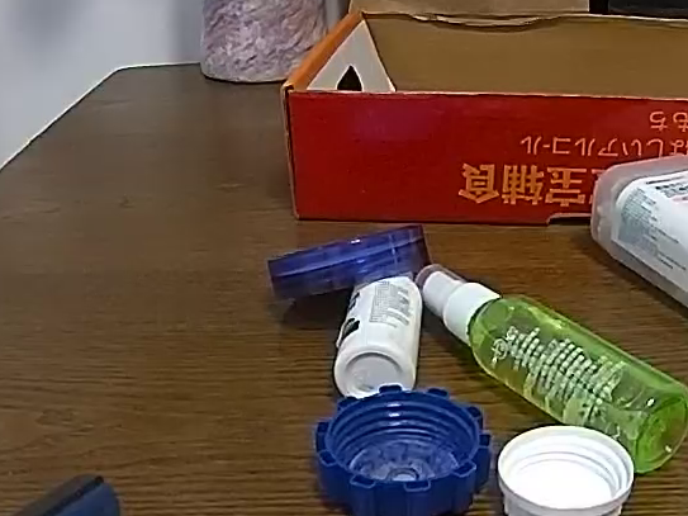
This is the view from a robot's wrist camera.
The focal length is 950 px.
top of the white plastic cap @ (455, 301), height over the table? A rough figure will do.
1 in
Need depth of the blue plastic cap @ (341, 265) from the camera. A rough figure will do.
14 in
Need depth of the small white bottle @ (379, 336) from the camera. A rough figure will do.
13 in
